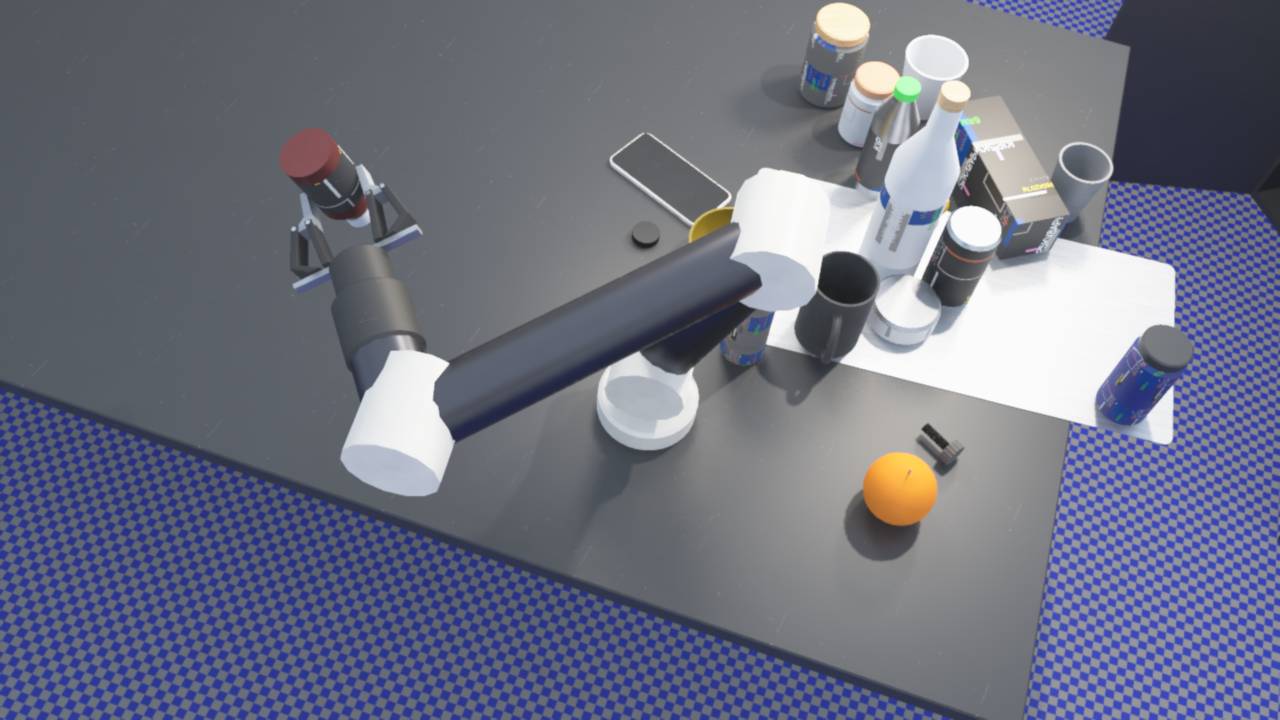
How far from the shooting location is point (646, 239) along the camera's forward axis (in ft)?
4.95

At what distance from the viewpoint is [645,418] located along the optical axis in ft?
4.32

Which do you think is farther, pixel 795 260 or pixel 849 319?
pixel 849 319

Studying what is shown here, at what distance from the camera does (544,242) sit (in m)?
1.51

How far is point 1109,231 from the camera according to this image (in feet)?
8.02

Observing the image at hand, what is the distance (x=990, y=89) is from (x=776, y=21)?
1.042 ft

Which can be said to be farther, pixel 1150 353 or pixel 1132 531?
pixel 1132 531

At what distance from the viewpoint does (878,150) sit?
1513mm

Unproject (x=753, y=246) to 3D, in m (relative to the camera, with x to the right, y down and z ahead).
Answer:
(0.098, -0.098, 1.047)

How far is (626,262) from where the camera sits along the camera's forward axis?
150.1 centimetres

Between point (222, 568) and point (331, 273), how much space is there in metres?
1.00

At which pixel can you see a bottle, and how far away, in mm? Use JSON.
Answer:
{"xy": [325, 175], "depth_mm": 1119}

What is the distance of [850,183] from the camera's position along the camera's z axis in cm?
159.7

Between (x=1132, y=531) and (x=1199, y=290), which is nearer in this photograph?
(x=1132, y=531)

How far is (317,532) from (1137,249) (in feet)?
5.44

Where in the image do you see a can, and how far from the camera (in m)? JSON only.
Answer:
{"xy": [962, 254], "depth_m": 1.409}

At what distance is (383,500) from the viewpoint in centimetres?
130.7

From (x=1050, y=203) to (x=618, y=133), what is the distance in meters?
0.56

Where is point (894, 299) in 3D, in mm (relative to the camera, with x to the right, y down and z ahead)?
(304, -72, 1455)
